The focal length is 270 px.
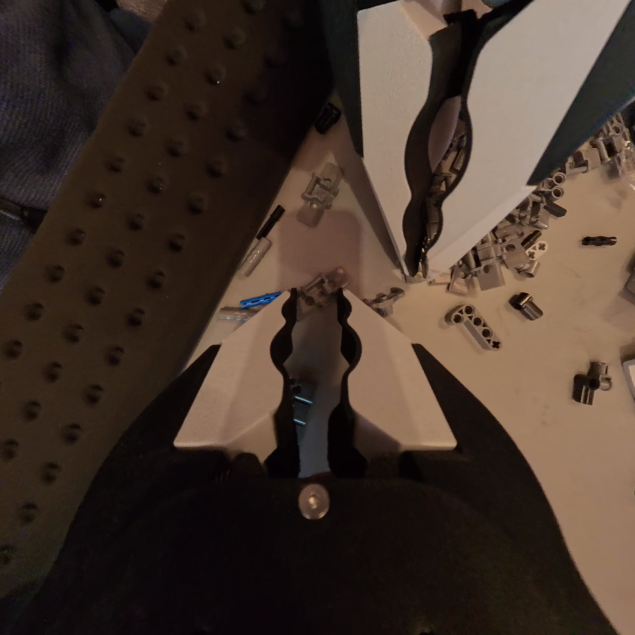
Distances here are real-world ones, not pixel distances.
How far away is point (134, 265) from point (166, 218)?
2.9 cm

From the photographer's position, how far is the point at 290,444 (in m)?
0.152

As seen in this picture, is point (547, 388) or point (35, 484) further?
point (547, 388)

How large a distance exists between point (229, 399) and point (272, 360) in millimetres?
18

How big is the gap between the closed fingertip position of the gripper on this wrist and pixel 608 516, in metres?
0.210

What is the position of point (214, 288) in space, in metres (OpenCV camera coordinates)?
(-0.056, -0.016, 0.146)

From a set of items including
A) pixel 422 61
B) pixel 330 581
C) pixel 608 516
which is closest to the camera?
pixel 330 581

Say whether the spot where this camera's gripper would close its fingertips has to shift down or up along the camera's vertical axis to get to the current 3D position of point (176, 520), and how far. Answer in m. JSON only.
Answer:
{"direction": "down", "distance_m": 0.050}

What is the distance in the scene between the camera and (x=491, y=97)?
0.237 feet

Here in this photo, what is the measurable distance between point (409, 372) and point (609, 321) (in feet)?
0.533

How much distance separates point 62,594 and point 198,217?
0.137 meters

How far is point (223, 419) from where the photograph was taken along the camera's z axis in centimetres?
6.8

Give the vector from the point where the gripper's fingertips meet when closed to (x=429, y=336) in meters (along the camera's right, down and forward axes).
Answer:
(0.065, 0.026, 0.005)

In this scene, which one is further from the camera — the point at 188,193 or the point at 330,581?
the point at 188,193

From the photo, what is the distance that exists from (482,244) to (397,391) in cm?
11.0

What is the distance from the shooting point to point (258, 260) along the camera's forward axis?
0.154 meters

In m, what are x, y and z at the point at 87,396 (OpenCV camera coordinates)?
(-0.115, 0.039, 0.133)

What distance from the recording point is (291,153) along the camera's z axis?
152mm

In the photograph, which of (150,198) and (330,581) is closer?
(330,581)

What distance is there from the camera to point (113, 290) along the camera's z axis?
0.444 ft

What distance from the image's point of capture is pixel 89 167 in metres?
0.138

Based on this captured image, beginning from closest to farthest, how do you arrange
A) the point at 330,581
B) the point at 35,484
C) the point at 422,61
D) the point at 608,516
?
the point at 330,581
the point at 422,61
the point at 35,484
the point at 608,516

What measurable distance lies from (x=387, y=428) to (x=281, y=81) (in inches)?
6.85

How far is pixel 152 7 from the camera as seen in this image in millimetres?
333

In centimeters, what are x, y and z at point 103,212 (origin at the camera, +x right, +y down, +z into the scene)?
(-11.0, -5.4, 13.7)

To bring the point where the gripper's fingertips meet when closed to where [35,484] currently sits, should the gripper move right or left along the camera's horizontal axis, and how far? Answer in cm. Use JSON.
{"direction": "left", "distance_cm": 13.9}

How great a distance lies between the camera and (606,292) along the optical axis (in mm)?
158
